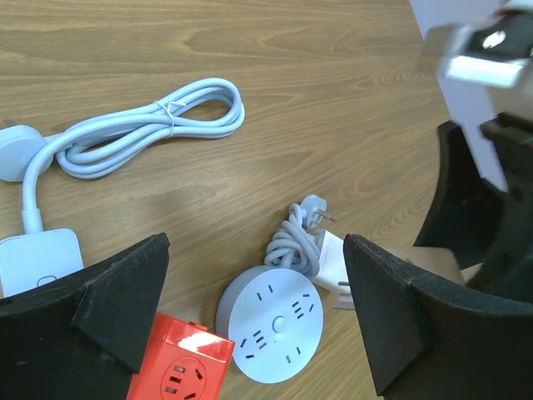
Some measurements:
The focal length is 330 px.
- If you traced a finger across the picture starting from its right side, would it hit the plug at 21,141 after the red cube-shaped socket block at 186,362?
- yes
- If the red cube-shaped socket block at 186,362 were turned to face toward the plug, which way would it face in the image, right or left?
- left
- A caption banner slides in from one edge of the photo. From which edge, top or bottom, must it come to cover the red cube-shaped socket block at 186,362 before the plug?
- bottom
